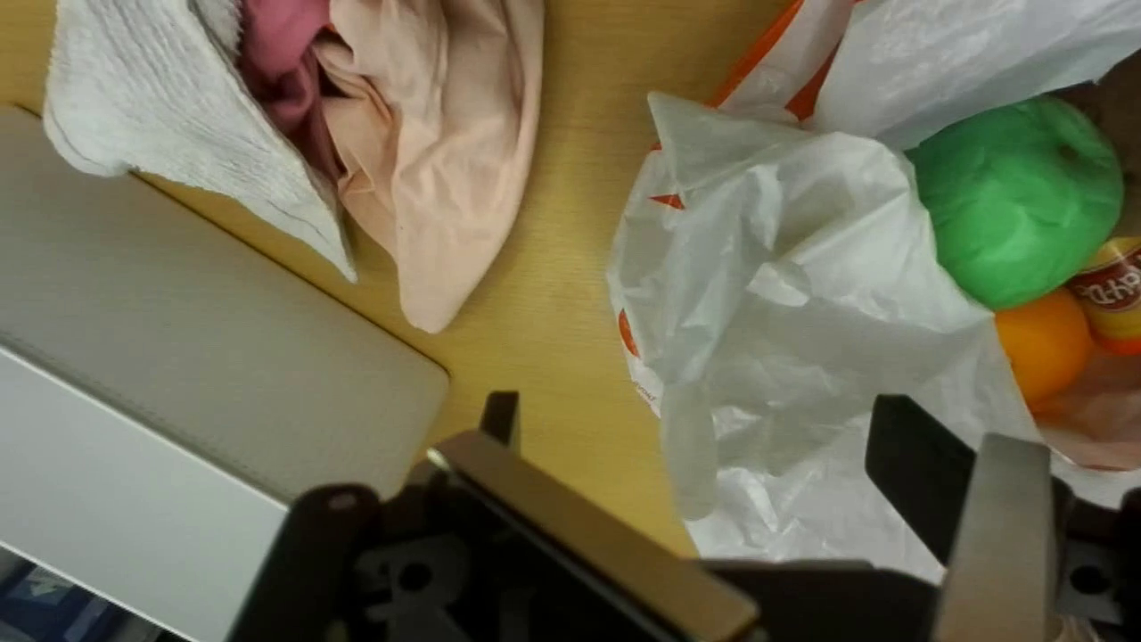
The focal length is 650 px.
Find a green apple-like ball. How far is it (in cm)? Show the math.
Position in the image: (1015, 201)
Edge pixels: (997, 108), (1052, 289)
Span in pixels = √((1052 - 997)² + (289 - 108)²) = 189 px
Real span ≈ 6.4 cm
Depth = focal length · real span / span in pixels = 650 · 6.4 / 189 = 22.0 cm
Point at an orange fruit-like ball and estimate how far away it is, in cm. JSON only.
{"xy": [1043, 344], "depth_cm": 30.2}
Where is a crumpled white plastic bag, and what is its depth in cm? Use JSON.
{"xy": [784, 358], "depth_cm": 23.3}
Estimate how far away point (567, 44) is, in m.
0.330
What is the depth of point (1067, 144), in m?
0.215
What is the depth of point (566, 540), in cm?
8.7
